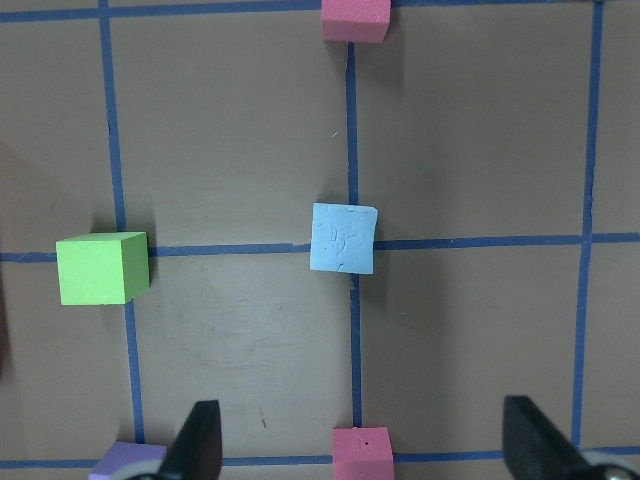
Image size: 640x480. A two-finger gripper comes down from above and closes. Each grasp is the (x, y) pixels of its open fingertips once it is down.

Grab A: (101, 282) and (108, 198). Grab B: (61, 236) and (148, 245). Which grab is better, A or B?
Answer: B

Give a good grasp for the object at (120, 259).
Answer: [[98, 223], [117, 305]]

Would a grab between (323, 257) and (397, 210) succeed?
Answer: No

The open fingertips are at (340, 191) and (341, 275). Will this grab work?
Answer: Yes

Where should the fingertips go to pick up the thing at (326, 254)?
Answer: [[301, 231], [381, 236]]

